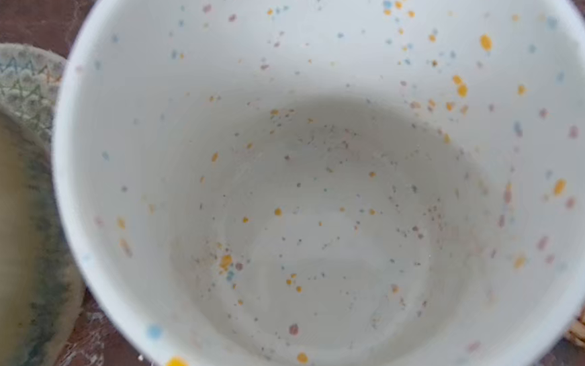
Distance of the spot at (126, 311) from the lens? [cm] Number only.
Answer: 6.2
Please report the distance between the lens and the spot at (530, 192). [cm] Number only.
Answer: 8.6
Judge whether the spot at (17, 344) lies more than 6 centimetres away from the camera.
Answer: yes
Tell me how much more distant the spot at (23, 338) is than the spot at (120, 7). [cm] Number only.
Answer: 2.9
